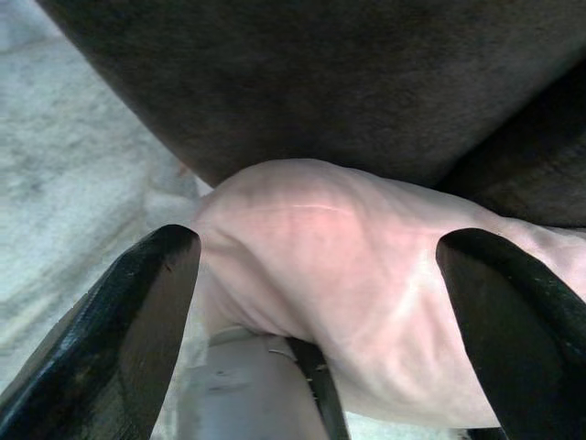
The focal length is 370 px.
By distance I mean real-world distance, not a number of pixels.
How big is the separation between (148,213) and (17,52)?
0.318m

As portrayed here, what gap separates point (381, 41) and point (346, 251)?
85 mm

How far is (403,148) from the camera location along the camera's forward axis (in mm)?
205

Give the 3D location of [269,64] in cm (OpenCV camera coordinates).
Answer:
(-1.1, -6.0, 14.4)

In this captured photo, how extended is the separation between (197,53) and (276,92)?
38 mm

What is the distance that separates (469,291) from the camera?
8.8cm

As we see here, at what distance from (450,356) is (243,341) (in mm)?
106

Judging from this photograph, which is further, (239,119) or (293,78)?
(239,119)

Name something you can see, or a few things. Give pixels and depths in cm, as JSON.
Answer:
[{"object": "pillow", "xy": [339, 276], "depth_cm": 16.3}]

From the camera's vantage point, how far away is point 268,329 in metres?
0.185

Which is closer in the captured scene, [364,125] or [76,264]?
[364,125]

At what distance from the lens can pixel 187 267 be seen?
0.301ft

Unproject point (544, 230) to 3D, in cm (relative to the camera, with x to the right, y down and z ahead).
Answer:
(13.6, 0.7, 20.3)

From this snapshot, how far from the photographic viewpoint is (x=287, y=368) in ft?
0.601

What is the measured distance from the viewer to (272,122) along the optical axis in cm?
18.6

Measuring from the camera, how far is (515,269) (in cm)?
7.3

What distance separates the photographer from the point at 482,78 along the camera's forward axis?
15.1 cm
